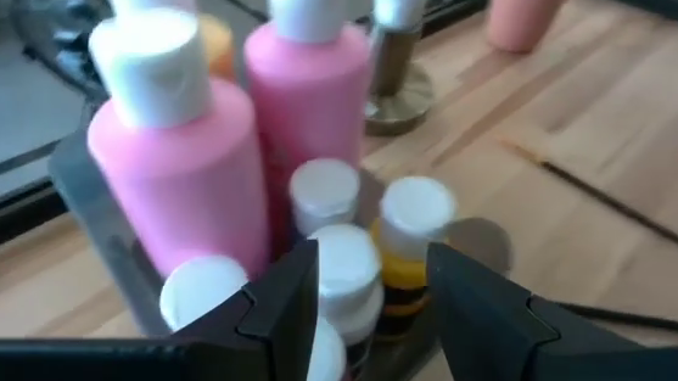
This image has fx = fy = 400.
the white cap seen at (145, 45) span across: 2.6 cm.
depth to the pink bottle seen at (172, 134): 10.9 cm.
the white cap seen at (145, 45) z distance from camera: 9.7 cm.
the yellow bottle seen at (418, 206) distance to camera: 14.6 cm.
